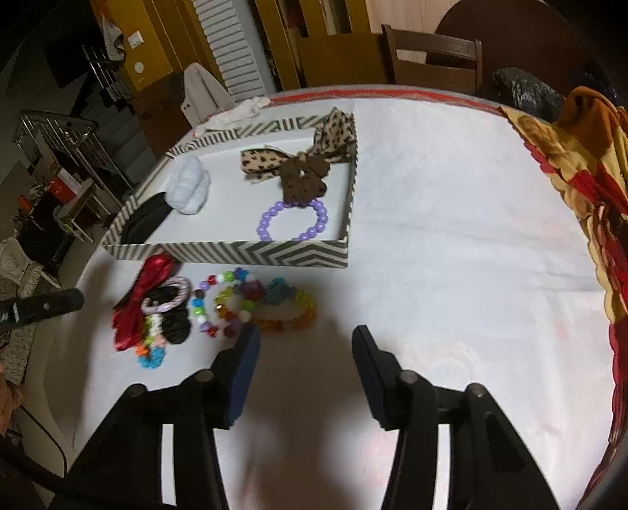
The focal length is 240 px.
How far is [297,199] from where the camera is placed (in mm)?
221

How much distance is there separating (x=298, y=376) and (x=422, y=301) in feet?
0.348

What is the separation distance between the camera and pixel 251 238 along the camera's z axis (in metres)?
0.231

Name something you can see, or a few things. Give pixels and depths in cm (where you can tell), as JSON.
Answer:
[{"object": "white tablecloth", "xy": [451, 235], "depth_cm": 18.9}, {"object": "red bow clip", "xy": [137, 306], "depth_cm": 18.9}, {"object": "striped tray", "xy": [235, 253], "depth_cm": 19.8}, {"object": "amber bracelet", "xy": [290, 314]}, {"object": "purple bead bracelet", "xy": [292, 221]}, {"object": "leopard bow", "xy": [298, 164], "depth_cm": 23.3}]

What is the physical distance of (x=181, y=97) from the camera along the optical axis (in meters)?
0.755

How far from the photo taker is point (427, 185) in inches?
8.91

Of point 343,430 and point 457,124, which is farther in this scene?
point 457,124

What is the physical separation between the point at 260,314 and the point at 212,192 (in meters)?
0.195

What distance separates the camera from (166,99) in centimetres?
76.0

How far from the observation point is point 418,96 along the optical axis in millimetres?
372

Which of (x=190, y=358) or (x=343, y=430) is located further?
(x=190, y=358)

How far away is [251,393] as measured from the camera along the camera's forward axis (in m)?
0.155

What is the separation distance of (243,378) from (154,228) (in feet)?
0.921

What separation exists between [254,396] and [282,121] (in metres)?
0.338

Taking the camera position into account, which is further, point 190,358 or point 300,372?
point 190,358

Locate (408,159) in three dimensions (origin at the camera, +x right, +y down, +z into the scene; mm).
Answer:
(130, -135, 257)

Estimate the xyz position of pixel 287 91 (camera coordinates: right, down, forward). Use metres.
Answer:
(-0.040, -0.461, 0.502)

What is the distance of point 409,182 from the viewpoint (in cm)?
23.3
